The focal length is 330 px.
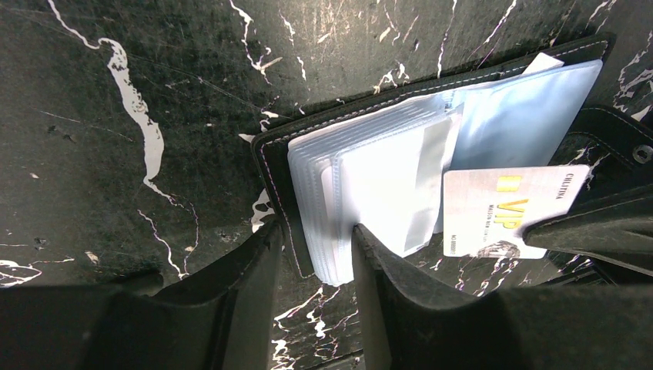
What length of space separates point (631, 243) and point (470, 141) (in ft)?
0.290

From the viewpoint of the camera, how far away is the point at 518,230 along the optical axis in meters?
0.170

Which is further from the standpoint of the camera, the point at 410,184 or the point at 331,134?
the point at 410,184

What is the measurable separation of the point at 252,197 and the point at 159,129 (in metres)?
0.047

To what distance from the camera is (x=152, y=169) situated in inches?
4.54

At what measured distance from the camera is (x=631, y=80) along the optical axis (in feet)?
0.565

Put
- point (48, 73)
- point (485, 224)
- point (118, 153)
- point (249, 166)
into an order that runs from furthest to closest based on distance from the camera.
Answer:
1. point (485, 224)
2. point (249, 166)
3. point (118, 153)
4. point (48, 73)

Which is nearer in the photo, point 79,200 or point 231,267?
point 231,267

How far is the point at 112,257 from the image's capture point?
0.450 feet

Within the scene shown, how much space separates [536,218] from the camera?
6.31 inches

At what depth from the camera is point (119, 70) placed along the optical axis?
9.1 centimetres

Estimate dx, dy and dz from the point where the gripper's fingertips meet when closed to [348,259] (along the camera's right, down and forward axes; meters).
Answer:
(0.016, 0.017, 0.014)

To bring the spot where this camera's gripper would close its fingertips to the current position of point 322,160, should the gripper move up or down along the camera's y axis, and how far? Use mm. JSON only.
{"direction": "up", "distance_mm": 27}

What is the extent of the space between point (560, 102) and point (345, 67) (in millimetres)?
103

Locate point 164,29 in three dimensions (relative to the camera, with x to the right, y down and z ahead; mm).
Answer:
(-41, -42, 88)

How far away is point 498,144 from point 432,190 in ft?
0.127

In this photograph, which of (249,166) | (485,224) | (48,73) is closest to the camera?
(48,73)

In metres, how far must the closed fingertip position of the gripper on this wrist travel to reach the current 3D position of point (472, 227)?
0.087

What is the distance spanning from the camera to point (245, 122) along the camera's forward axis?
4.52 inches

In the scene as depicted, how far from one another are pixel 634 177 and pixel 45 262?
24.5cm

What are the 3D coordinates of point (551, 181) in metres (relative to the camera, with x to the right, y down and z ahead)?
(0.099, -0.003, 0.141)

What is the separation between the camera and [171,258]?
0.150 m

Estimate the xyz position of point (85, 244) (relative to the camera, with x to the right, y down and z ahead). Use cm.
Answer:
(-9.2, 2.2, 12.8)

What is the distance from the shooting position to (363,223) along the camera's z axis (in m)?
0.147

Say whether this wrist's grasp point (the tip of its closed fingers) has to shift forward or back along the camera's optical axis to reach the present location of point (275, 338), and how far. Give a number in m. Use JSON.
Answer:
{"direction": "forward", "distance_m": 0.099}

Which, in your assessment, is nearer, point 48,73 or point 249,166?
point 48,73

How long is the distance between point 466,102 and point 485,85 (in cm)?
1.0
